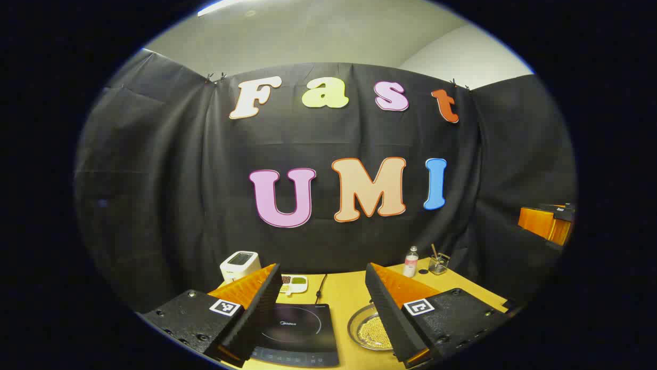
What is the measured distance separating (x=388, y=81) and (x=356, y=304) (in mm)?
1260

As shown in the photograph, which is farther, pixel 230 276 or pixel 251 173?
pixel 251 173

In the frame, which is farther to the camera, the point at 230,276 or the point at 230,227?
the point at 230,227

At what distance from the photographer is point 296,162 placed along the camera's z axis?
741 millimetres

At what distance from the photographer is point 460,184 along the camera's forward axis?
78.7 cm

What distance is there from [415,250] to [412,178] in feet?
1.28

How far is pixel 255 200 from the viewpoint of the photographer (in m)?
0.73

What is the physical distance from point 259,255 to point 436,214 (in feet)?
3.20

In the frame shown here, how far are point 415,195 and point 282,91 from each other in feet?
3.01

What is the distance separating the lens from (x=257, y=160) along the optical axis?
2.414 ft

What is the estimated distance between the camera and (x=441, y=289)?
1.587 ft

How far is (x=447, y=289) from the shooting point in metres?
0.47

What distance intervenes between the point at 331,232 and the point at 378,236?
9.20 inches

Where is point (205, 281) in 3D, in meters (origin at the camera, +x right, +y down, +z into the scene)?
(-0.649, 0.576, 0.584)

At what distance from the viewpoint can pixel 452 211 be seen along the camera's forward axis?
797 mm

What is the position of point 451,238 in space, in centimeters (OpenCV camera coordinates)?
(78.1, 37.5, 82.1)

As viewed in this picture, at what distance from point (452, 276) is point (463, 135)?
0.93 metres

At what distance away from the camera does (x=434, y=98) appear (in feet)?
2.57

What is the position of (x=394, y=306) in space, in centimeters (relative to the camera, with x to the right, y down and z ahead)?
(3.8, 7.7, 6.7)

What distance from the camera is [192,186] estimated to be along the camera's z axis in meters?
0.66
